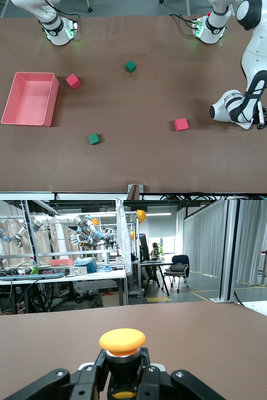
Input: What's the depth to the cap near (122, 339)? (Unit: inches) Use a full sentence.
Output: The depth of the cap near (122, 339) is 4.8 inches.
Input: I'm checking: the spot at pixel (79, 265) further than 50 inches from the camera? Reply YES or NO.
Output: YES.
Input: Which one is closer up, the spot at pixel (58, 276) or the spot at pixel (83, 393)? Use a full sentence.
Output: Depth-wise, of the spot at pixel (58, 276) and the spot at pixel (83, 393), the nearer is the spot at pixel (83, 393).
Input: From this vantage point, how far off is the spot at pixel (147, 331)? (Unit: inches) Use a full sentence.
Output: Along the camera's viewing axis, the spot at pixel (147, 331) is 15.1 inches out.
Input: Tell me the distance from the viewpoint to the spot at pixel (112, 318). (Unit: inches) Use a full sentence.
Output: The distance from the camera to the spot at pixel (112, 318) is 18.5 inches.
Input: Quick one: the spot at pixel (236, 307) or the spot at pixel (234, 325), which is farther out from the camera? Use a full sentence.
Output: Between the spot at pixel (234, 325) and the spot at pixel (236, 307), the one lying at greater depth is the spot at pixel (236, 307).
